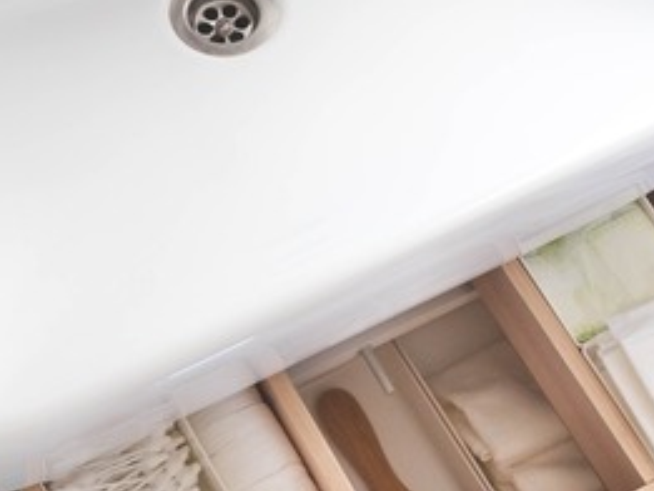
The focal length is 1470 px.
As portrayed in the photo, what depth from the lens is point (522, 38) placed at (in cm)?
86

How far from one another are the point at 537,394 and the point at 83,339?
0.38 meters

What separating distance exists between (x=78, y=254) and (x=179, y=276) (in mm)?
56

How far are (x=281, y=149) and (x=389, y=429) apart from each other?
27 cm

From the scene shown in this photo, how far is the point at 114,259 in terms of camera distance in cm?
77

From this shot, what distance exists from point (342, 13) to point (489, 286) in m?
0.20

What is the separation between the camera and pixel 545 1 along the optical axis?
0.87 meters

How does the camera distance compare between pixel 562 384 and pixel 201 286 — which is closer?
pixel 201 286

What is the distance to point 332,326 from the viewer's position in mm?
776

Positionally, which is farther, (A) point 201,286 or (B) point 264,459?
(B) point 264,459

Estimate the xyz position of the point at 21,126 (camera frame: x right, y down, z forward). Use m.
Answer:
(-0.17, -0.07, 0.83)

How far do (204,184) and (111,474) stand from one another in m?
0.20

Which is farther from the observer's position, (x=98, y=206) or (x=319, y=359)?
(x=319, y=359)

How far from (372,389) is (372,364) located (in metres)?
0.02

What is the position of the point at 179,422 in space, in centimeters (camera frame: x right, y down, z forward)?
(-9, 11, 91)

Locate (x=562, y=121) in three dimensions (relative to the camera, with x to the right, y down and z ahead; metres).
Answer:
(0.13, -0.07, 0.81)

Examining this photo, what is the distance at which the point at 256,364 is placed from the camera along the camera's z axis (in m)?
0.77

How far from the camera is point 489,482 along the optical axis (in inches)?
38.2

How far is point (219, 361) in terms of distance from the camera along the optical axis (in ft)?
2.43

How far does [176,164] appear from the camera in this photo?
82 cm

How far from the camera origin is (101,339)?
728 millimetres
